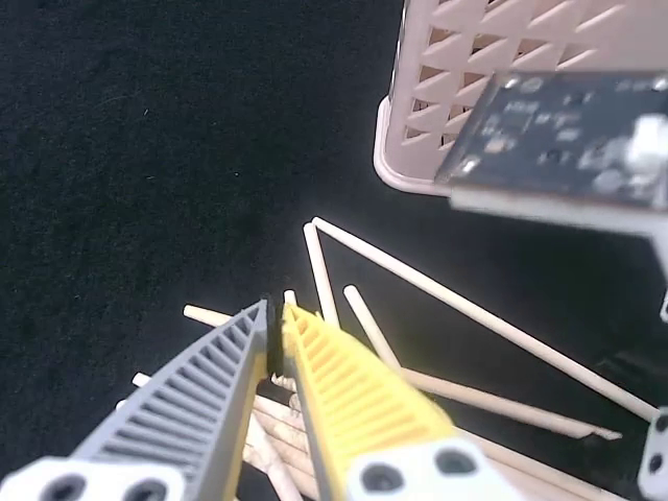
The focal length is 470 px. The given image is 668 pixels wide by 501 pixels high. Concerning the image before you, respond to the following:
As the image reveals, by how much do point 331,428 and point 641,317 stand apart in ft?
0.59

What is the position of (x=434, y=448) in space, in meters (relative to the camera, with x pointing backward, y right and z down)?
(-0.079, 0.019, 0.034)

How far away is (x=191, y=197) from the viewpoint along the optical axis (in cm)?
23.0

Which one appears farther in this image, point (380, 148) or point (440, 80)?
point (380, 148)

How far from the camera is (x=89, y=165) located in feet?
0.78

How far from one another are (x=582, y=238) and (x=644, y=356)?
59 mm

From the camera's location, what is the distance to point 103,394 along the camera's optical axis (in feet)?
0.58

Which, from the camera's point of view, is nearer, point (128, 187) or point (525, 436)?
point (525, 436)

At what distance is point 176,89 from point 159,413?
0.23 metres

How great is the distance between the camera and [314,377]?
0.10 metres

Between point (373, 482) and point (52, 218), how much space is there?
0.665 ft

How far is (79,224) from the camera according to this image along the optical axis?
21.9cm

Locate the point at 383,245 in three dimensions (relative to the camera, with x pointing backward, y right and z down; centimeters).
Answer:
(-22.1, 2.9, 0.1)

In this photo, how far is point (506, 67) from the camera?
6.94 inches

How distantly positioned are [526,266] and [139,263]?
6.85 inches

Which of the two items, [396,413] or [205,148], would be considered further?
[205,148]

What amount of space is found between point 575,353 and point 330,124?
164 mm

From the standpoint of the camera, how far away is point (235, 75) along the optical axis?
0.28 m

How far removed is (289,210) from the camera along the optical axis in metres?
0.23

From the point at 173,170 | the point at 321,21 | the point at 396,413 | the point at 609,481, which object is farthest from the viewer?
the point at 321,21

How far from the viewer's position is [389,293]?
0.680ft

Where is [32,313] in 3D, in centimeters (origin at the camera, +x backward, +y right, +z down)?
(-19.4, -11.8, 2.8)

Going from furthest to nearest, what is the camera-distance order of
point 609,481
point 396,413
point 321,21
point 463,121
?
point 321,21
point 463,121
point 609,481
point 396,413
